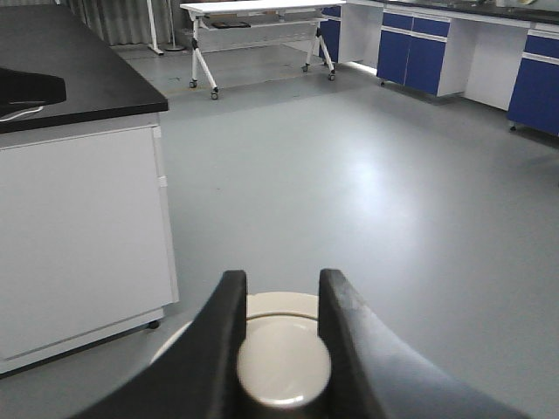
what is distance of point (135,328) to the camera
1.49 metres
Compare the depth of point (66,26) and point (82,369); which is closer to the camera?
point (82,369)
how about point (23,25), is it farther than 3 metres from the camera
Return a boolean.
false
Is point (124,165) farther from the camera than point (221,341), or is it the other way around?
point (124,165)
Measure how far point (124,165) and point (23,25) are from each other.
1.56 metres
